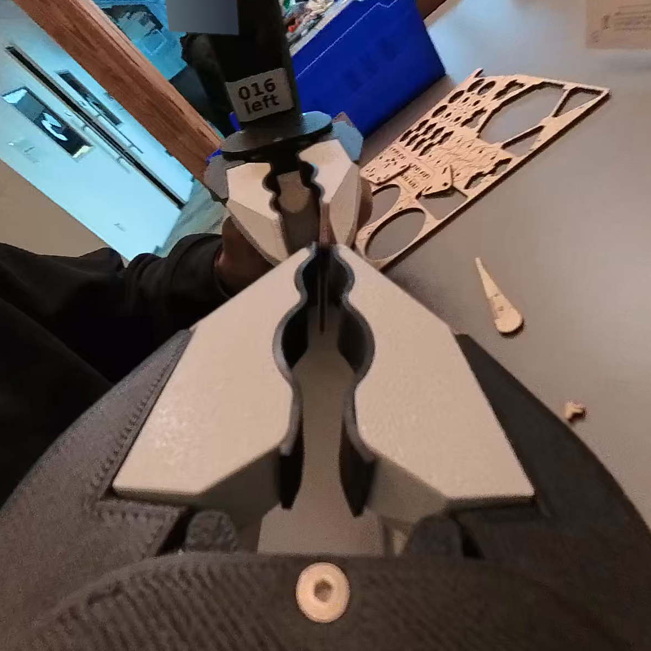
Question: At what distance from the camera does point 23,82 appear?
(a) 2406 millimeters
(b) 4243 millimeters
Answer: (b)

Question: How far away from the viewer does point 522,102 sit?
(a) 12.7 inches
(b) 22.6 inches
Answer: (a)

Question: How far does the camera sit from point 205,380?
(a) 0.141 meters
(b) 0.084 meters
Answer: (b)

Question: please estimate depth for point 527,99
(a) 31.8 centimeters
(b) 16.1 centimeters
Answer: (a)

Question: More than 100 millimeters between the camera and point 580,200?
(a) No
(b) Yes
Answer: (b)

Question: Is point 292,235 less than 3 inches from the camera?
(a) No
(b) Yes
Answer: (a)

